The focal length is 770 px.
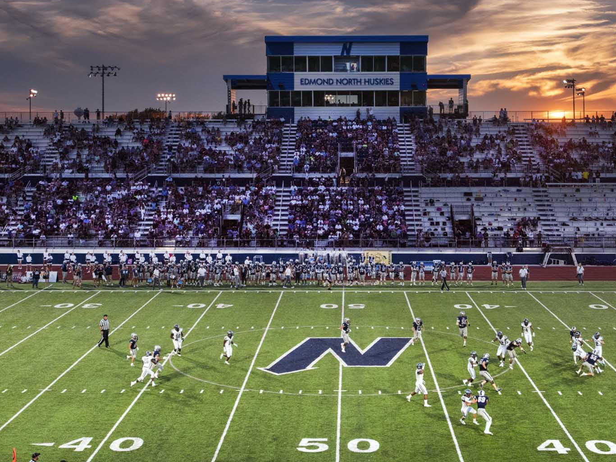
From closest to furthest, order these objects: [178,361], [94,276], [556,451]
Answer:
[556,451]
[178,361]
[94,276]

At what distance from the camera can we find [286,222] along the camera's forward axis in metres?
49.6

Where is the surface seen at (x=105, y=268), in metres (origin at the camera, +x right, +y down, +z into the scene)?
(-10.66, 1.93, 41.61)

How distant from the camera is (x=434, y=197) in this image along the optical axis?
52098 millimetres

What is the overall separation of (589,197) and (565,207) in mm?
2293

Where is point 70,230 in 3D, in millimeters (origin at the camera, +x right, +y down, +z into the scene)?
(-14501, -79, 48363)

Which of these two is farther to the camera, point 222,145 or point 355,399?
point 222,145

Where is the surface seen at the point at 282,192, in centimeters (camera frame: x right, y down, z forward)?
(-170, -265, 5291)

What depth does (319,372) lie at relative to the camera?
82.0 ft

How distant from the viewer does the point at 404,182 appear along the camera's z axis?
176 feet

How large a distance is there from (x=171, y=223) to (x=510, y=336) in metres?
26.2

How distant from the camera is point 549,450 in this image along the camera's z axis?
18558mm

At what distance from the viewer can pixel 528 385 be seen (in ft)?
77.1

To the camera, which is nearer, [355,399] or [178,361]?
[355,399]

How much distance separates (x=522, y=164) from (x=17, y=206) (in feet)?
115

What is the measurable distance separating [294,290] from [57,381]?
16583 millimetres

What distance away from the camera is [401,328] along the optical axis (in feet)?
100

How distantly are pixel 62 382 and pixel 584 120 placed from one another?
49690 mm

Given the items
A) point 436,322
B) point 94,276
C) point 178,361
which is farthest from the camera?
point 94,276

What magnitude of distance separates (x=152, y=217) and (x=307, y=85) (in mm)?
19638

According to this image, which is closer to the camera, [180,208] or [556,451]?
[556,451]

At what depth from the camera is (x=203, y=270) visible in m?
41.2

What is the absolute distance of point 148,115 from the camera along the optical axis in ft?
215
